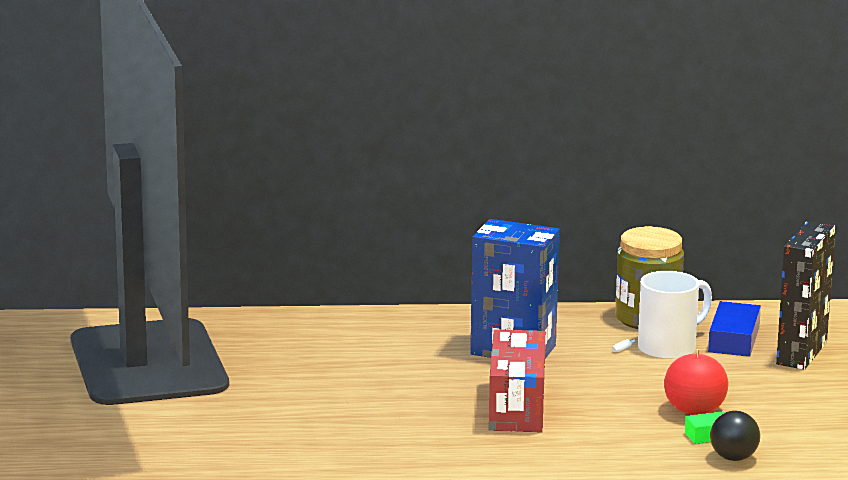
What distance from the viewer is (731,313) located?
3193 mm

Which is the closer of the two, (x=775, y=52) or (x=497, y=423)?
(x=497, y=423)

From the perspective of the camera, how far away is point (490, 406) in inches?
115.19

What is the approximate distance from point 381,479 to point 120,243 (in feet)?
1.522

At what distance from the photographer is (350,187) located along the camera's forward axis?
349.5 centimetres

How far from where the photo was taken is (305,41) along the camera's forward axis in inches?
134.40

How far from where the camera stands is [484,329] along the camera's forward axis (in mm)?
3120

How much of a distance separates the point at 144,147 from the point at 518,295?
1.634 feet

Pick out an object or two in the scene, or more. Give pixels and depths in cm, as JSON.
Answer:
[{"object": "monitor", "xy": [146, 225], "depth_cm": 298.8}, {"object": "box", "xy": [517, 381], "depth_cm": 291.2}]

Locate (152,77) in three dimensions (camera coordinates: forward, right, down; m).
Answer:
(2.838, -0.307, -0.184)

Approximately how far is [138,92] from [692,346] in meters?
0.764

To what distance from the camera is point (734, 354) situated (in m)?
3.146

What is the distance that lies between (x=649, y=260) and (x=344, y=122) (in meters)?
0.520

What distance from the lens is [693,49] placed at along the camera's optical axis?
344.9 centimetres

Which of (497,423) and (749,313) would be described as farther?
(749,313)

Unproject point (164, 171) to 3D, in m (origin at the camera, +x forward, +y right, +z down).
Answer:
(2.812, -0.291, -0.077)

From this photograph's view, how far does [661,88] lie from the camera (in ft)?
11.374

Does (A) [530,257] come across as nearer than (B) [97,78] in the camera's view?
Yes
